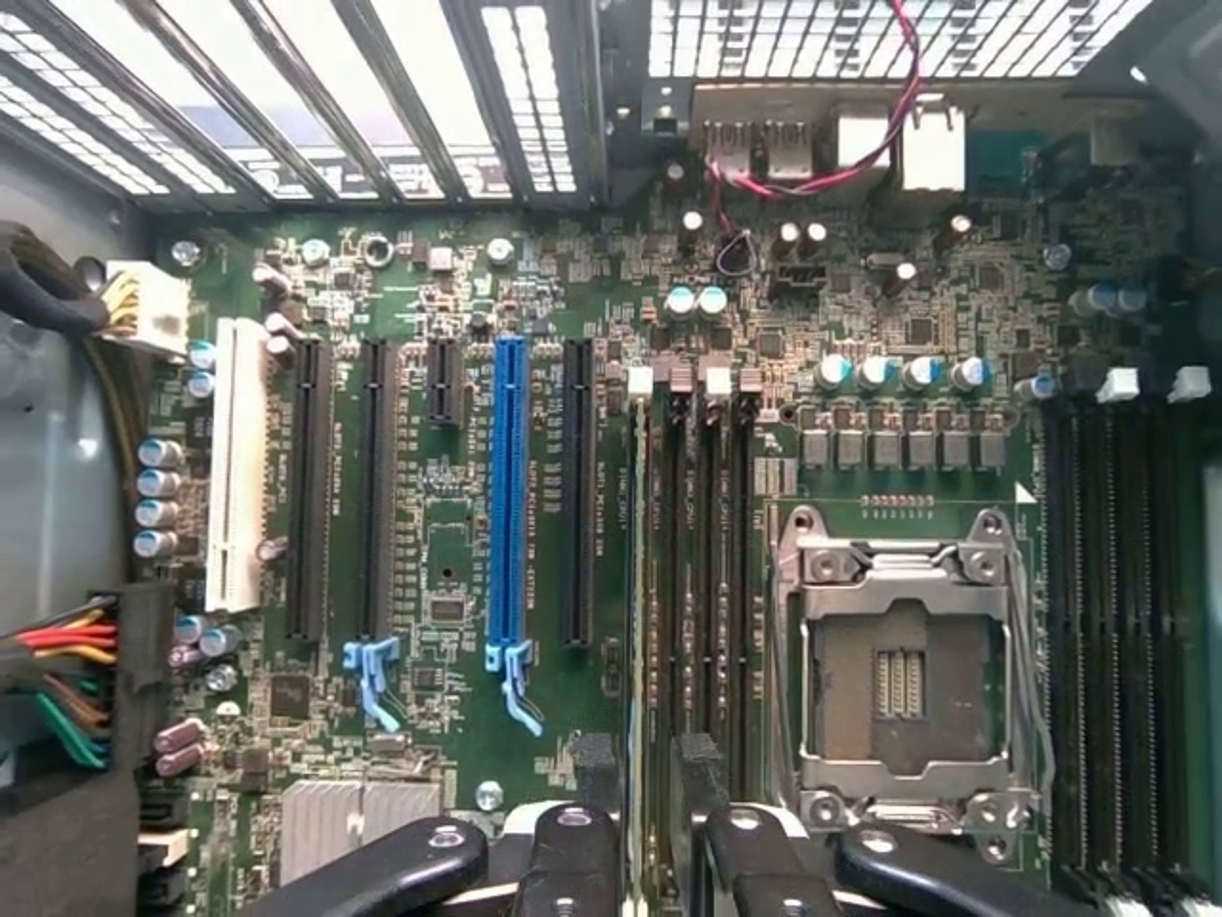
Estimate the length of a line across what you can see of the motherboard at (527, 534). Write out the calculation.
Real span ~ 31.4 cm
Endpoints: (143, 554), (1189, 501)
Span in the image = sqrt((1189 - 143)**2 + (554 - 501)**2) = 1047 px
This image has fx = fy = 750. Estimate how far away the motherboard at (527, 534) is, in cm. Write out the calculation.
Depth = focal length * real span / span in the image = 750 * 31.4 / 1047 = 22.5 cm
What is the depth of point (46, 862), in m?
0.173
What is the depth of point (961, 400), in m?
0.227
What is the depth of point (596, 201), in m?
0.230
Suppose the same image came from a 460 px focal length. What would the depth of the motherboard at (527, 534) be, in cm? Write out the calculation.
Depth = focal length * real span / span in the image = 460 * 31.4 / 1047 = 13.8 cm
